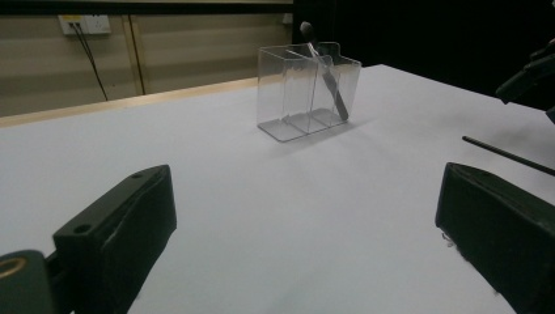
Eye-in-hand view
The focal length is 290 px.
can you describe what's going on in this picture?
it's a view from between two dark gripper fingers, looking across a pale tabletop. a see-through divided container stands toward the back with a long dark brush-like item leaning in it, and another thin dark stick lies on the right. behind the table there's a beige wall with an outlet and a cable, plus a dark area on the right.
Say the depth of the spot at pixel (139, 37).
131.4 cm
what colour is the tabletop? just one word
white
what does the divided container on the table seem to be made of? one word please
plastic
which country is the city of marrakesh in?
morocco
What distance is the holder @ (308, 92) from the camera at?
33.3 cm
